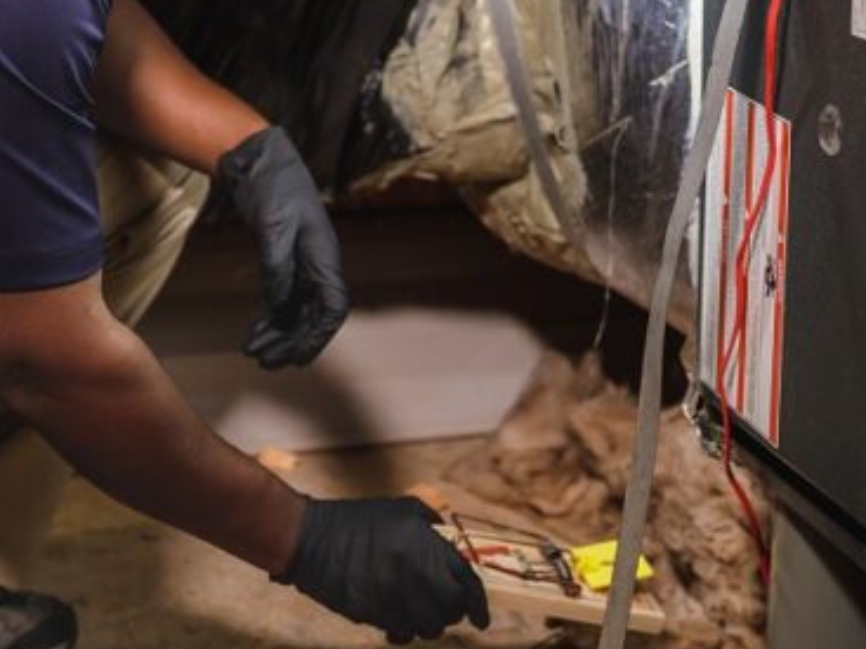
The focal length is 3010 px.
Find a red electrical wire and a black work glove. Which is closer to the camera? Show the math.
Red electrical wire: pixel (768, 83), depth ≈ 196.5 cm
Black work glove: pixel (286, 248), depth ≈ 241.7 cm
Depths: 196.5 < 241.7
Closer: red electrical wire
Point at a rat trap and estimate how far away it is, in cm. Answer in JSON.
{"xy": [546, 572], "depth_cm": 241.1}
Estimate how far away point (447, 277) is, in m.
3.091
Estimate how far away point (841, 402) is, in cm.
192.3
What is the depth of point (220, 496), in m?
2.241
